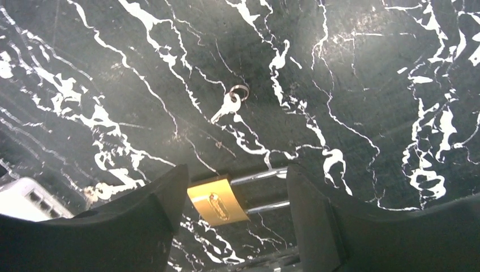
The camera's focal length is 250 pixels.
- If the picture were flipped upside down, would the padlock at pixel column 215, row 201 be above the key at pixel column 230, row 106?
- Yes
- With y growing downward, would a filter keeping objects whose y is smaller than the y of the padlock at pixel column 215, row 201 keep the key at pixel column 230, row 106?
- Yes
